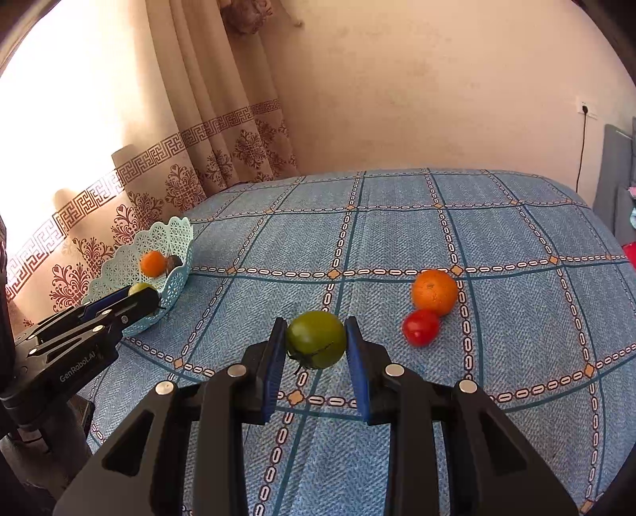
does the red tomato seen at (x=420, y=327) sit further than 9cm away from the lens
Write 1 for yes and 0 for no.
1
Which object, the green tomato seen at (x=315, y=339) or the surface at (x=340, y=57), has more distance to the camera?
the surface at (x=340, y=57)
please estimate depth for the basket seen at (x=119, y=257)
30.8cm
